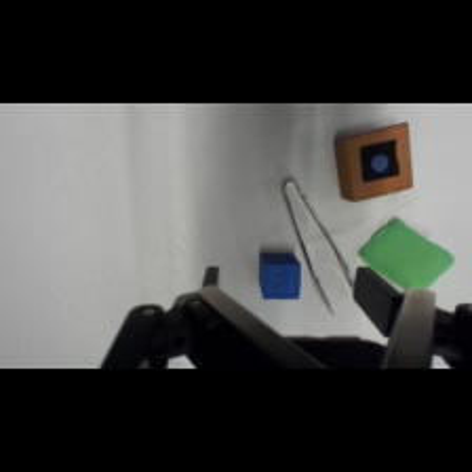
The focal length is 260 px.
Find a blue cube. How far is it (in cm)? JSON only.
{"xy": [281, 274], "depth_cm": 38.3}
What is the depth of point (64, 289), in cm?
43.6
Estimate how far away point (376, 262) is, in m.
0.413
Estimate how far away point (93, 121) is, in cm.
37.5
